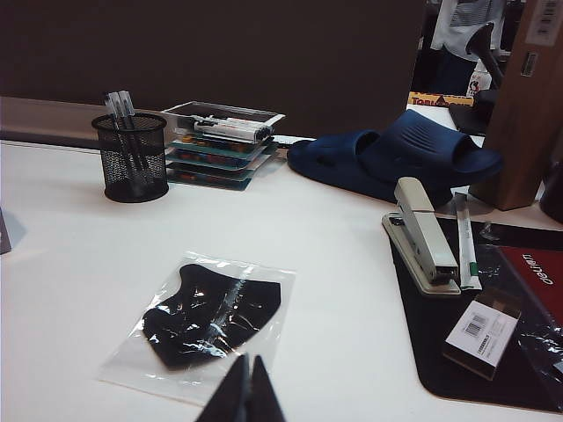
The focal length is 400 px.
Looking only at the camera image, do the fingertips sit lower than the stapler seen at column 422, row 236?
yes
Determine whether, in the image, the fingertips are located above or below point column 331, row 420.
above
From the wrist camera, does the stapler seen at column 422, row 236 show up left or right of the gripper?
right
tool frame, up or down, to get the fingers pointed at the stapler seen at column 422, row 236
down
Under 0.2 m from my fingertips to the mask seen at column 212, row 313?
no
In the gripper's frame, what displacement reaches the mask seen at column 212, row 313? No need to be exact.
left 6 cm, down 18 cm, forward 19 cm
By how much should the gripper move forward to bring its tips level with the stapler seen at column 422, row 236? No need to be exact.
~27 cm
